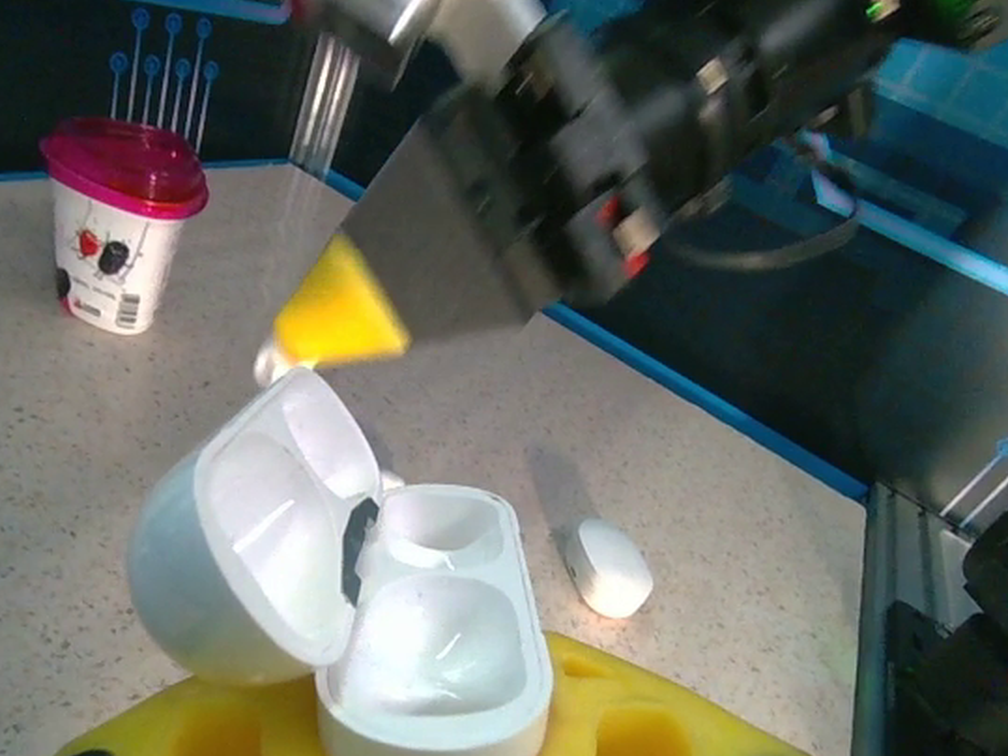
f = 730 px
> Is the white charging case at x=416, y=633 to the right of the pink-lidded cup or to the left of it, in the image?
Right.
> Does moving the white charging case at x=416, y=633 to where the pink-lidded cup is mean moving it farther from the camera or closer to the camera?
Farther.
> Toward the white charging case at x=416, y=633 in the image: is the pink-lidded cup moved up or down?
Down.
